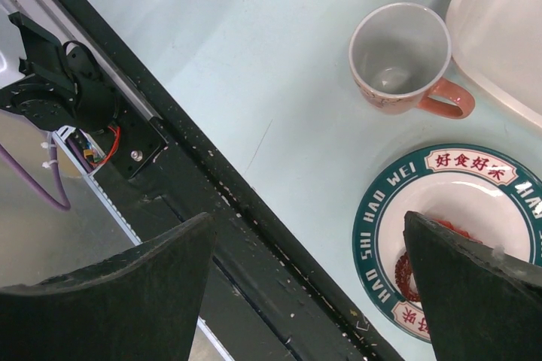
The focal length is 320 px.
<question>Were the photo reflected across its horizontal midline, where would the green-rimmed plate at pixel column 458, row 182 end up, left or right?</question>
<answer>right</answer>
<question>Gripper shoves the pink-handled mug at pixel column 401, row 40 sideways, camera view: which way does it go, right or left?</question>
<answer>right</answer>
